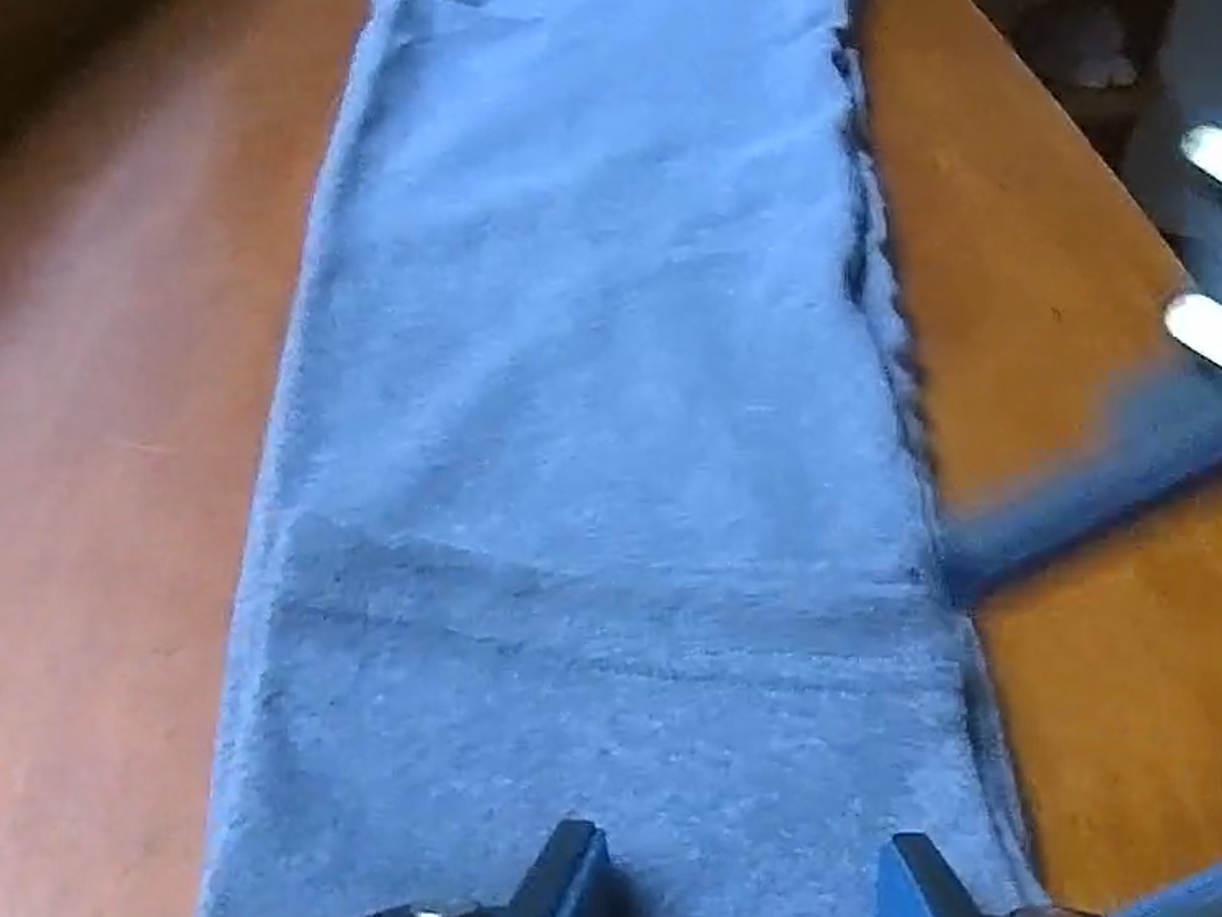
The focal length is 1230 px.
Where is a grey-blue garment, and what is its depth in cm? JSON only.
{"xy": [593, 541], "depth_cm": 22.2}
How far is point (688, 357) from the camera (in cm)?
27.4
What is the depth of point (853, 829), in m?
0.18
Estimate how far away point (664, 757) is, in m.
0.18
